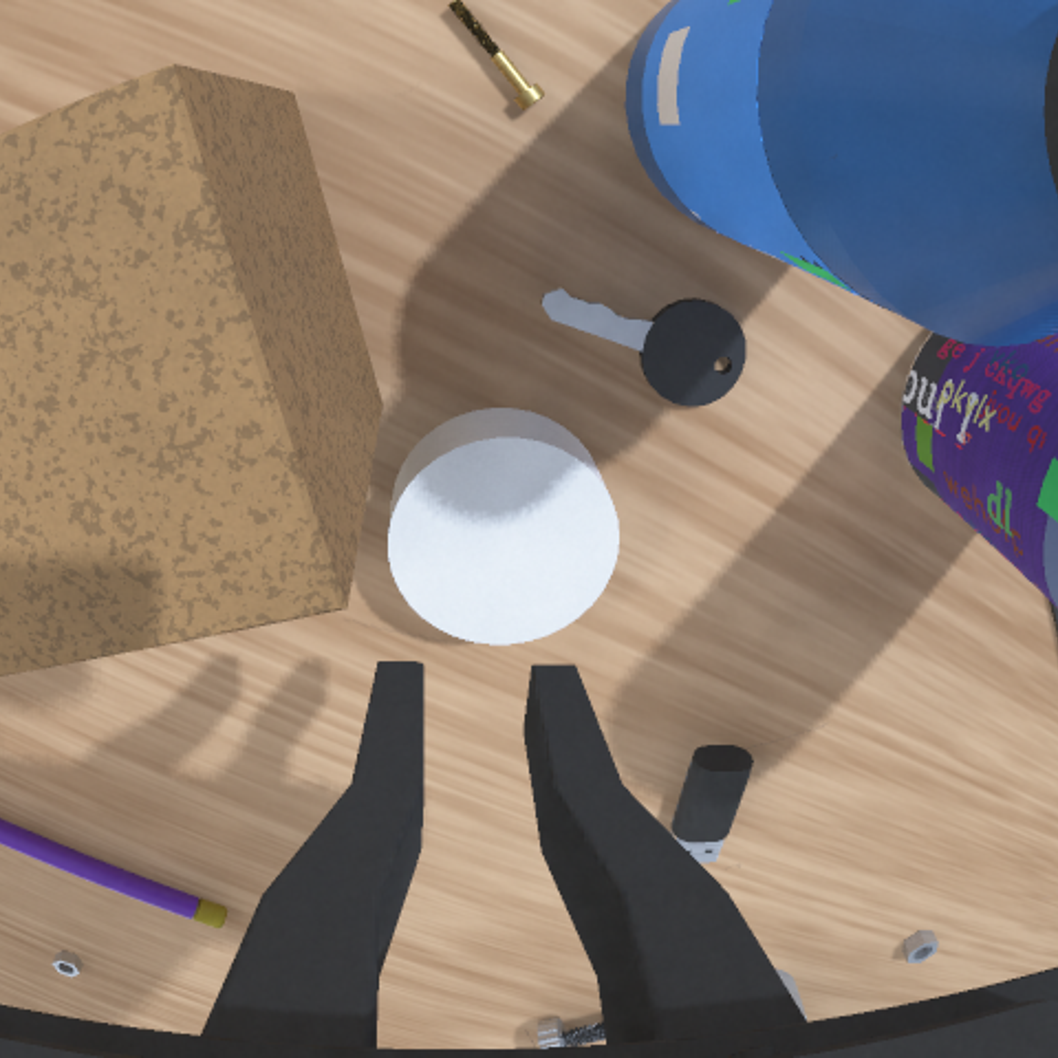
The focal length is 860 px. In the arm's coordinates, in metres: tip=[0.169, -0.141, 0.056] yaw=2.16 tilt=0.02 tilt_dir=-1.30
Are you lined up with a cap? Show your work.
Cap: at (501, 527)
Spot straight below the gripper: (462, 500)
Gap right in the picture: about 0.008 m
Gap up in the picture: about -0.006 m
Picture right, in the arm's axes = (cos(yaw), sin(yaw)) = (cos(2.16), sin(2.16)) = (-0.556, 0.831)
Picture up, in the arm's axes = (-sin(yaw), cos(yaw)) = (-0.831, -0.556)
Move = gap right * picture right + gap up * picture up = 0.008 * (-0.556, 0.831) + (-0.006) * (-0.831, -0.556) = (0.001, 0.010) m
Goal = tip + move = (0.169, -0.141) + (0.001, 0.010) = (0.170, -0.131) m
Distance to move = sqrt(0.001^2 + 0.010^2) = 0.010 m
Lined up (within 0.02 m)? 0.010 < 0.02, so yes
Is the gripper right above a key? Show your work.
Key: at (666, 342)
Spot straight below the gripper: (462, 500)
Gap right in the picture: about 0.041 m
Gap up in the picture: about 0.031 m
Picture right, in the arm's axes = (cos(yaw), sin(yaw)) = (cos(2.16), sin(2.16)) = (-0.556, 0.831)
Picture up, in the arm's axes = (-sin(yaw), cos(yaw)) = (-0.831, -0.556)
Move = gap right * picture right + gap up * picture up = 0.041 * (-0.556, 0.831) + 0.031 * (-0.831, -0.556) = (-0.049, 0.017) m
Goal = tip + move = (0.169, -0.141) + (-0.049, 0.017) = (0.120, -0.124) m
Distance to move = sqrt((-0.049)^2 + 0.017^2) = 0.052 m
Lined up (within 0.02 m)? 0.052 >= 0.02, so no
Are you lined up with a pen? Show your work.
Pen: at (87, 867)
Spot straight below the gripper: (462, 500)
Gap right in the picture: about -0.111 m
Gap up in the picture: about -0.137 m
Picture right, in the arm's axes = (cos(yaw), sin(yaw)) = (cos(2.16), sin(2.16)) = (-0.556, 0.831)
Picture up, in the arm's axes = (-sin(yaw), cos(yaw)) = (-0.831, -0.556)
Move = gap right * picture right + gap up * picture up = -0.111 * (-0.556, 0.831) + (-0.137) * (-0.831, -0.556) = (0.176, -0.016) m
Goal = tip + move = (0.169, -0.141) + (0.176, -0.016) = (0.345, -0.157) m
Distance to move = sqrt(0.176^2 + (-0.016)^2) = 0.177 m
Lined up (within 0.02 m)? 0.177 >= 0.02, so no
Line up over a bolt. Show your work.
Bolt: at (499, 58)
Spot straight below the gripper: (462, 500)
Gap right in the picture: about 0.004 m
Gap up in the picture: about 0.087 m
Picture right, in the arm's axes = (cos(yaw), sin(yaw)) = (cos(2.16), sin(2.16)) = (-0.556, 0.831)
Picture up, in the arm's axes = (-sin(yaw), cos(yaw)) = (-0.831, -0.556)
Move = gap right * picture right + gap up * picture up = 0.004 * (-0.556, 0.831) + 0.087 * (-0.831, -0.556) = (-0.075, -0.045) m
Goal = tip + move = (0.169, -0.141) + (-0.075, -0.045) = (0.094, -0.186) m
Distance to move = sqrt((-0.075)^2 + (-0.045)^2) = 0.087 m
Lined up to begin with (within 0.02 m)? 0.087 >= 0.02, so no
